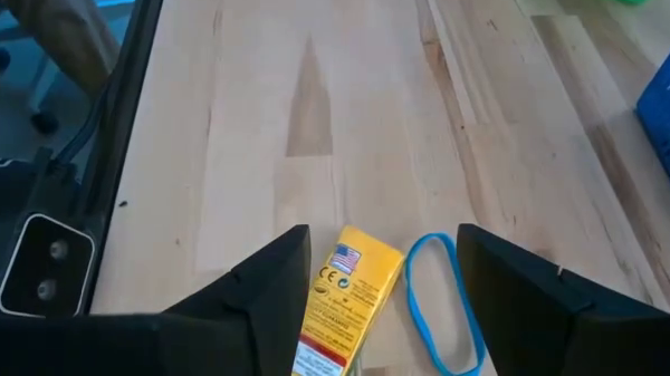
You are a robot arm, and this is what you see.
[request] Would the tool's pointing direction hit within 4.1 cm of the yellow rectangular crayon box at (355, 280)?
[reply] no
[request] How far forward along the gripper's axis does the yellow rectangular crayon box sit relative to the gripper's fingertips in centimeters?
[reply] 6.0
